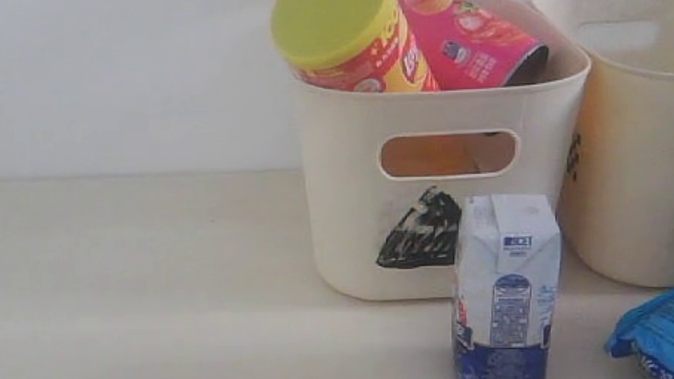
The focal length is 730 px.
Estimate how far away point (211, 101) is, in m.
0.653
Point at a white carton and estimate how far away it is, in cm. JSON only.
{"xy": [508, 240], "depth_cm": 34.6}
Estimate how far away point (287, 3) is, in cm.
39.6
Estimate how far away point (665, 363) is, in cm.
32.5
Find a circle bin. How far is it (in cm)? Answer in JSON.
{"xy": [386, 220], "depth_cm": 44.5}
